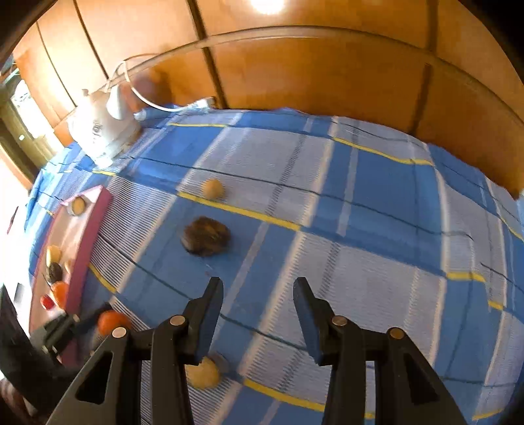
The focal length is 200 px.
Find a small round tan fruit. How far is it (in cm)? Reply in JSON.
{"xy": [213, 189], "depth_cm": 22.7}
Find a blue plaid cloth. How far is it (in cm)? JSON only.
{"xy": [397, 232], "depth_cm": 17.8}
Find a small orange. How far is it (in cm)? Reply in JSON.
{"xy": [111, 319], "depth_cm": 14.8}
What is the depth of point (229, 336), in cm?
15.9
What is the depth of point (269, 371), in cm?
13.8
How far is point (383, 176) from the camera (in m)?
0.216
